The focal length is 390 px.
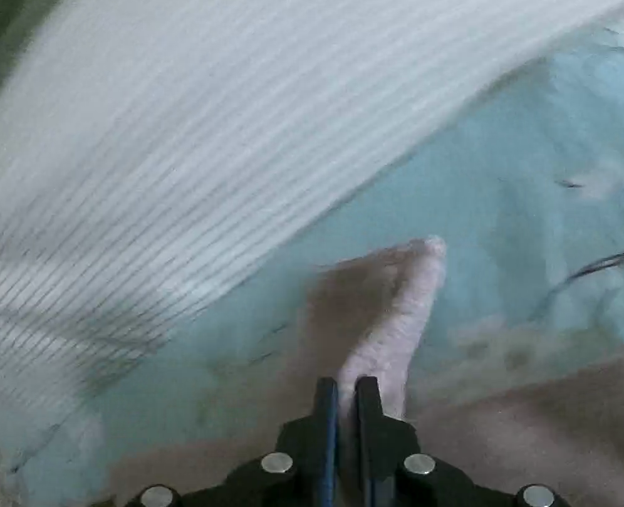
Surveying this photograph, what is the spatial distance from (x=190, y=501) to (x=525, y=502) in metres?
0.07

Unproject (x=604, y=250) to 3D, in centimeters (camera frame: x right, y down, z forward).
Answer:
(13.7, -0.5, 14.4)

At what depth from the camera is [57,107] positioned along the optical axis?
163 mm

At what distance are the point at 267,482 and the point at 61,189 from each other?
0.21m

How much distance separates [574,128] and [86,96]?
0.909 ft

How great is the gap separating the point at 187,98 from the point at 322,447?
17.2 cm

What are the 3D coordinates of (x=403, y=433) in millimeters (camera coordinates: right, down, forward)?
(22, 43, 84)

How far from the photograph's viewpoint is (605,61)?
7.61 inches

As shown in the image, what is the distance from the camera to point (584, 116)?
7.38 inches

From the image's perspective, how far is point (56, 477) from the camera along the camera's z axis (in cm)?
29.7

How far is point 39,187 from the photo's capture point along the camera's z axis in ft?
0.62

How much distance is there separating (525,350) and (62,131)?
0.833 ft

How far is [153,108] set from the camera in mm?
179

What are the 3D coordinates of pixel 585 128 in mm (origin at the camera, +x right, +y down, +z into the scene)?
(162, -81, 183)

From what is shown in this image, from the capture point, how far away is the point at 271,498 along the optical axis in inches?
2.58

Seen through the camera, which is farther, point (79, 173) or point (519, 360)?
point (79, 173)

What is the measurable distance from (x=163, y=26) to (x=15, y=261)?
185 millimetres

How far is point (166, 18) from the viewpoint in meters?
0.15

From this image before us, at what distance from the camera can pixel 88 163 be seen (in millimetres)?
189
